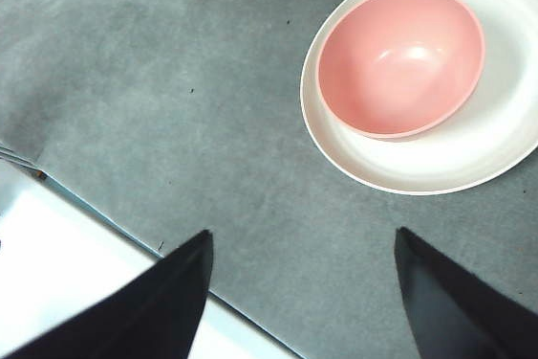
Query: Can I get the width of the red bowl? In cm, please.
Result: 11.8 cm, roughly.
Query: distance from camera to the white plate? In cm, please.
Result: Depth: 32.2 cm.
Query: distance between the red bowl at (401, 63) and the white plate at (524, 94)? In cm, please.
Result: Around 10.0 cm.
